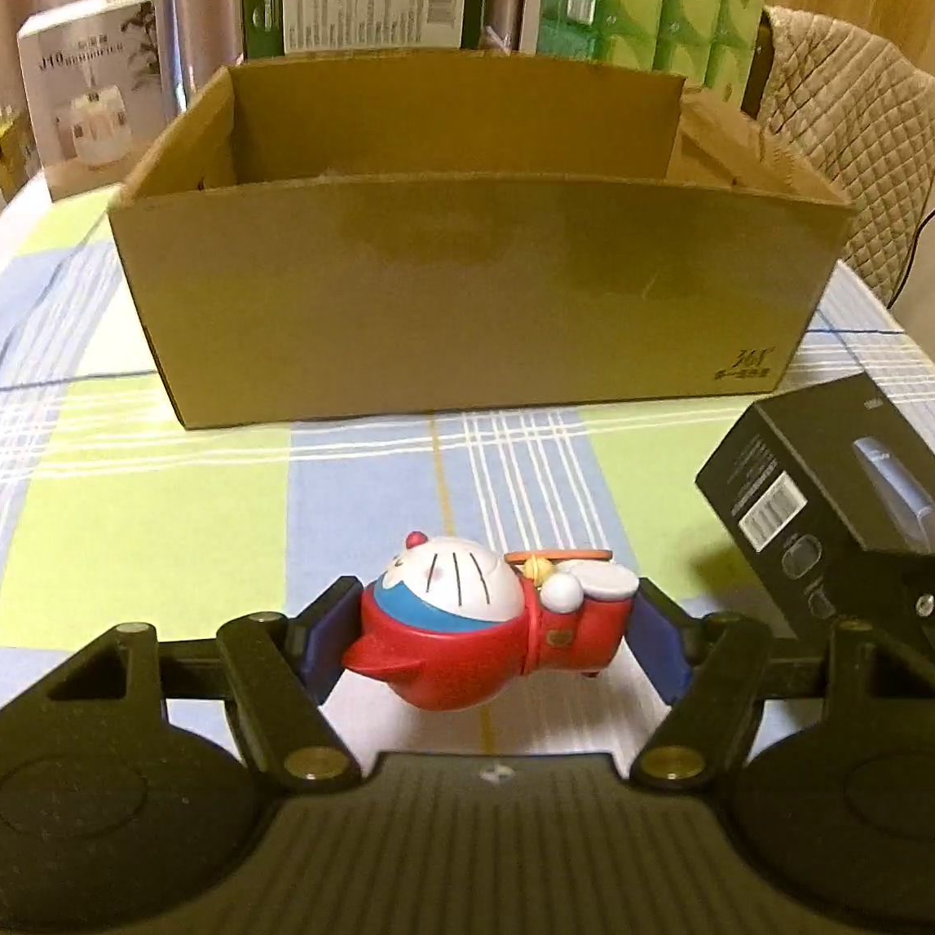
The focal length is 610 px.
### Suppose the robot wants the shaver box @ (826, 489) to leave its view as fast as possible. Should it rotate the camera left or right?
left

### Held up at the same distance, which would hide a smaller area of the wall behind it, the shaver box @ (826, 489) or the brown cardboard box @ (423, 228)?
the shaver box

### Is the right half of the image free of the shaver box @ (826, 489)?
no

